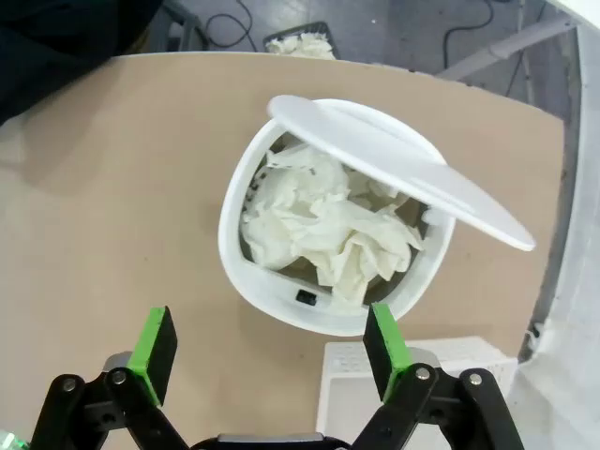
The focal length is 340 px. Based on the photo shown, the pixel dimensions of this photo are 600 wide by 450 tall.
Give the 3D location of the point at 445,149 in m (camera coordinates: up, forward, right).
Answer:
(0.084, 0.314, 0.145)

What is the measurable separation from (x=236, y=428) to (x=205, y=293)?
191mm

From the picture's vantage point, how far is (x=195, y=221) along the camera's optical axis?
1.037ft

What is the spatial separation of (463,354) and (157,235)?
335mm

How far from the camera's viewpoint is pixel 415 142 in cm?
18.1

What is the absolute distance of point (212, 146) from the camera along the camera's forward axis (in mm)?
302

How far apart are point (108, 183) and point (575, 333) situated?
1.647 metres

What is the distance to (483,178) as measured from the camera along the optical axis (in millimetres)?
322

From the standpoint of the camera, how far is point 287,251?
188 mm

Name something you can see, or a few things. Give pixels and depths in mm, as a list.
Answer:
- white bin (281, 306): 198 mm
- paper (323, 230): 170 mm

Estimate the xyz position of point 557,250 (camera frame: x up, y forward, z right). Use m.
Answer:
(-0.078, 1.244, 1.172)

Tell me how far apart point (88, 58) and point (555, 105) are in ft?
5.510

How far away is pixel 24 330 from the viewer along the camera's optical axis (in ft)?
1.094

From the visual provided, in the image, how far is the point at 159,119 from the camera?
29.2 cm

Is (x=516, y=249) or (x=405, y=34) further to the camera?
(x=405, y=34)

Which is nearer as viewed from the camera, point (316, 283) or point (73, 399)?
point (73, 399)

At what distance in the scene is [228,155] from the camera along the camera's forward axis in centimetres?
30.4
